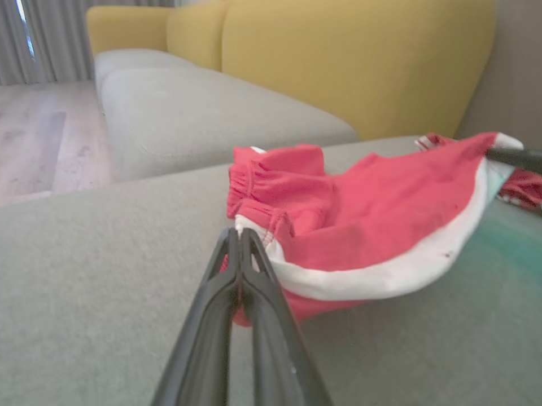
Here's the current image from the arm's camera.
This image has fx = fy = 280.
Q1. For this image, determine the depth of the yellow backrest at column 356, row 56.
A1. 760 mm

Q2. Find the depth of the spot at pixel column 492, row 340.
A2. 181 mm

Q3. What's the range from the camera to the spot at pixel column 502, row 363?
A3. 170 mm

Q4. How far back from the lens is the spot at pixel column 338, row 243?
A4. 173 mm

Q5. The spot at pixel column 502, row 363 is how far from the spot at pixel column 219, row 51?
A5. 1652 mm

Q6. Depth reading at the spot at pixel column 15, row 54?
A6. 2364 mm

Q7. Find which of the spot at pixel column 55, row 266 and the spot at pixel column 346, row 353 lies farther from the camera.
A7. The spot at pixel column 55, row 266

